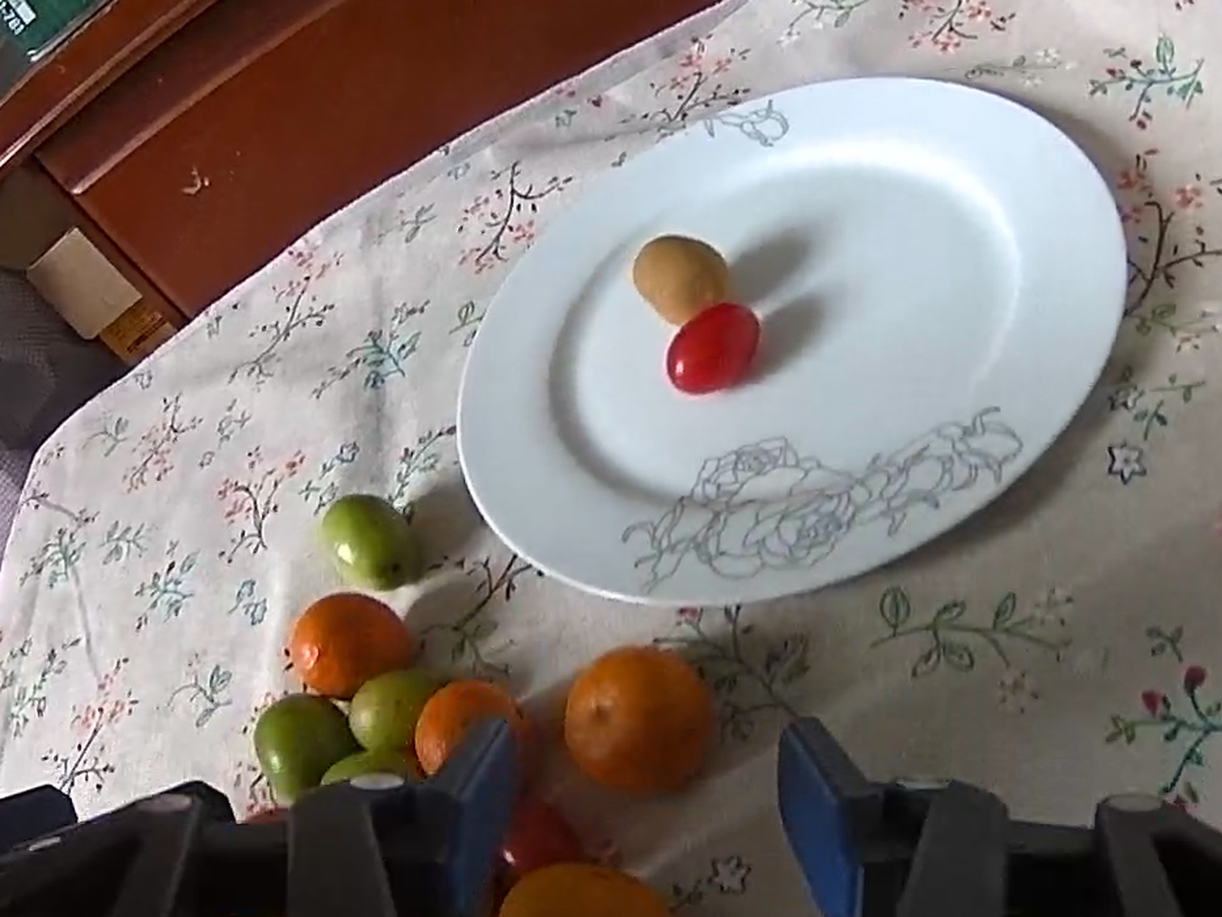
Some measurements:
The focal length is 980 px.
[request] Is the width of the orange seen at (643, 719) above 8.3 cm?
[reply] No.
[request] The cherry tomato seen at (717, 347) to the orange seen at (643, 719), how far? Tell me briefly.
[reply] 11.0 cm
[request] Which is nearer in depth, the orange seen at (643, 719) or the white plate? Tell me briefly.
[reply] the orange
